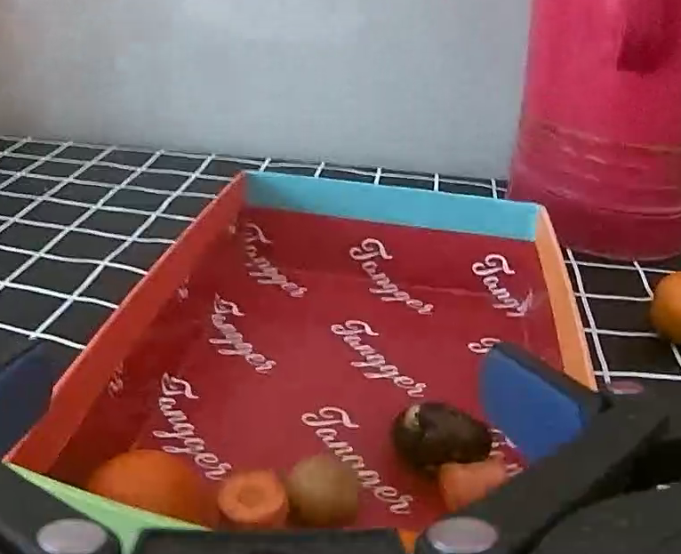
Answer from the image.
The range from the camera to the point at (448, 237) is 35.2 centimeters.
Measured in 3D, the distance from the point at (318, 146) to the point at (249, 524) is 41.5 centimeters.
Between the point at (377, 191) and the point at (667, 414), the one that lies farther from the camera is the point at (377, 191).
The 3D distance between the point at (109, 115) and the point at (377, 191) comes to 34.1 centimeters.
